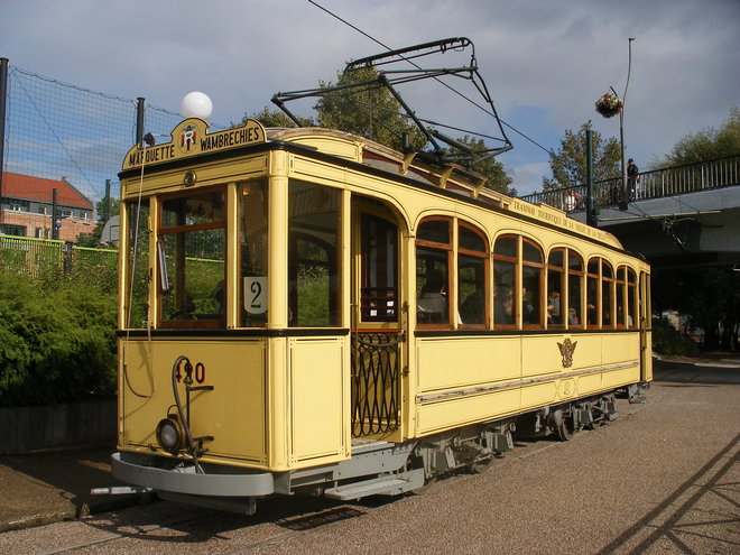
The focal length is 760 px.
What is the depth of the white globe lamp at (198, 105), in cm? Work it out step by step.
Edges: (180, 105), (213, 105)
True size ≈ 26.3 cm
Size in the image = 213 − 180 = 33 px
Depth = focal length × true size / size in the image = 760 × 26.3 / 33 = 605.7 cm
